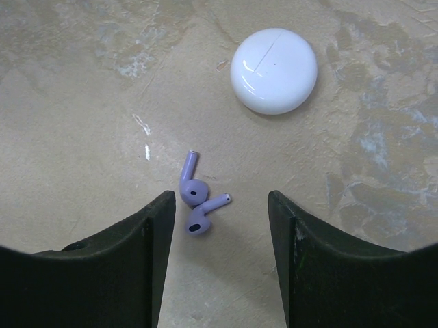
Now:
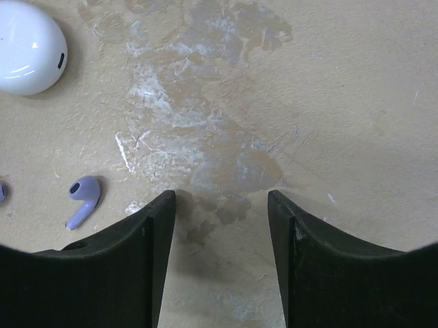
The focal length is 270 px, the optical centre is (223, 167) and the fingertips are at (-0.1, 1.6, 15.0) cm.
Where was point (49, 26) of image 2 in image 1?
[315, 63]
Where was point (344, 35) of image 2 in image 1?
out of view
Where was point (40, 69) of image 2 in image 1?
[291, 97]
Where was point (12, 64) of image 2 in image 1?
[276, 89]
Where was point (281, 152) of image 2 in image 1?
out of view
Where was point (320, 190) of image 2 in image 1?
out of view
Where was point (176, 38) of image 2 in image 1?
[414, 104]
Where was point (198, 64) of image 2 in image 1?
[428, 136]
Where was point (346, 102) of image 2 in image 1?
out of view
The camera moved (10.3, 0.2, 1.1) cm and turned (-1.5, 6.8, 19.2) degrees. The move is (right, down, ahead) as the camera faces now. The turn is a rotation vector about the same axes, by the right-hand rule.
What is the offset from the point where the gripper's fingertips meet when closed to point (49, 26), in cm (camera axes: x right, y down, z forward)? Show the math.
Same point in image 1: (315, 63)
Lens distortion: small
Without the rotation = (315, 63) rotated by (1.5, -6.8, -19.2) degrees = (242, 39)
Shift in x = 242 - 49 = 193 px
Pixels from centre = 242 - 223 = 19 px
Depth = (focal length * move right - pixels from centre * move ahead) / shift = (270 * 10.3 - 19 * 1.1) / 193 = (2781 - 20.9) / 193 = 2760.1 / 193 = 14.3 cm
Right of the camera: about -9.4 cm
Down from the camera: about -7.6 cm
From the fingertips = (right, down, depth) - fingertips = (-9.4, -7.6, 14.3) - (-0.1, 1.6, 15.0) = (-9.3, -9.2, -0.7) cm
Would closing now pinch that exact spot? no
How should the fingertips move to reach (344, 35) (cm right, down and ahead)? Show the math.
Same point in image 1: out of view, so can't triangulate
Depth by eye: about 15.7 cm
Right of the camera = (x - centre x) * depth / focal length = (344 - 223) * 15.7 / 270 = 7.0 cm
Down from the camera = (y - centre y) * depth / focal length = (35 - 167) * 15.7 / 270 = -7.7 cm
From the fingertips = (right, down, depth) - fingertips = (7.0, -7.7, 15.7) - (-0.1, 1.6, 15.0) = (7.1, -9.3, 0.7) cm
Would closing now pinch that exact spot? no
